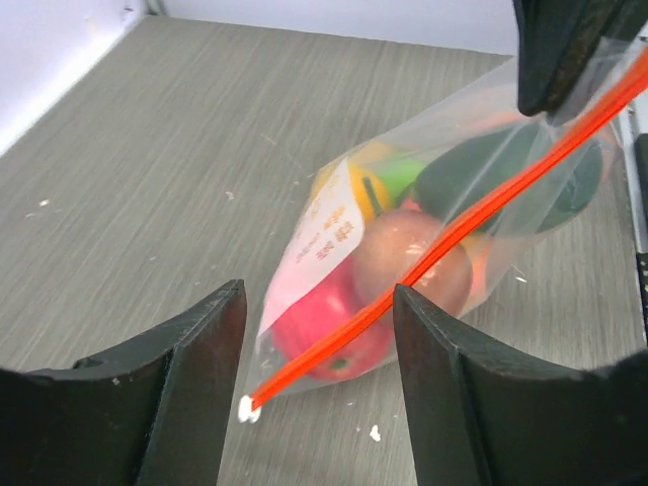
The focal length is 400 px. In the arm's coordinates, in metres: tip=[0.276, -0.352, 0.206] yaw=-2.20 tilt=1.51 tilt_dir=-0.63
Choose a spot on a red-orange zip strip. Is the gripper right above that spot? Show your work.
Red-orange zip strip: pixel (633, 83)
Spot straight below the gripper: (328, 341)
Offset right in the image ≈ 0.085 m
Offset up in the image ≈ 0.015 m
Image right, in the arm's axes = (cos(yaw), sin(yaw)) = (cos(-2.20), sin(-2.20)) = (-0.589, -0.808)
Image up, in the arm's axes = (-sin(yaw), cos(yaw)) = (0.808, -0.589)
Move = offset right * image right + offset up * image up = 0.085 * (-0.589, -0.808) + 0.015 * (0.808, -0.589) = (-0.038, -0.078) m
Goal = tip + move = (0.276, -0.352) + (-0.038, -0.078) = (0.238, -0.430) m
Length of the move = sqrt((-0.038)^2 + (-0.078)^2) = 0.087 m
Lined up (within 0.02 m)? 0.087 >= 0.02, so no
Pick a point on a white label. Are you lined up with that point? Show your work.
White label: pixel (329, 232)
Spot straight below the gripper: (328, 341)
Offset right in the image ≈ 0.002 m
Offset up in the image ≈ 0.053 m
Image right, in the arm's axes = (cos(yaw), sin(yaw)) = (cos(-2.20), sin(-2.20)) = (-0.589, -0.808)
Image up, in the arm's axes = (-sin(yaw), cos(yaw)) = (0.808, -0.589)
Move = offset right * image right + offset up * image up = 0.002 * (-0.589, -0.808) + 0.053 * (0.808, -0.589) = (0.042, -0.033) m
Goal = tip + move = (0.276, -0.352) + (0.042, -0.033) = (0.318, -0.385) m
Length of the move = sqrt(0.042^2 + (-0.033)^2) = 0.053 m
Lined up (within 0.02 m)? 0.053 >= 0.02, so no
